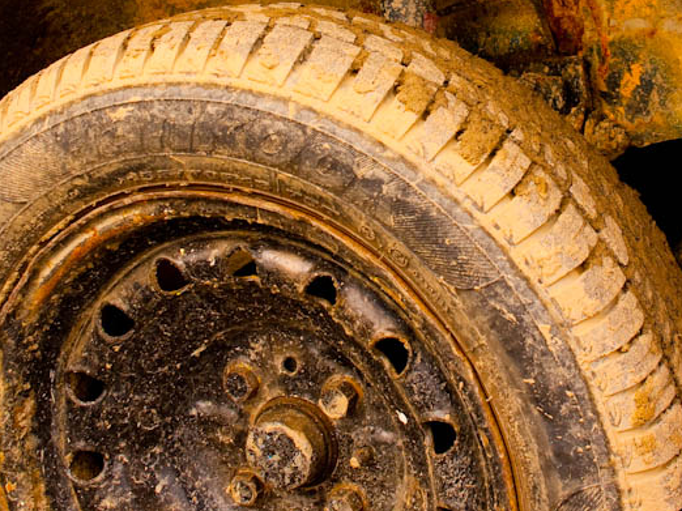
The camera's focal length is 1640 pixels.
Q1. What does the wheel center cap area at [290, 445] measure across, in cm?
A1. Just about 6.2 cm.

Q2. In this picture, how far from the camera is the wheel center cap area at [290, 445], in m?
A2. Roughly 1.071 m from the viewpoint.

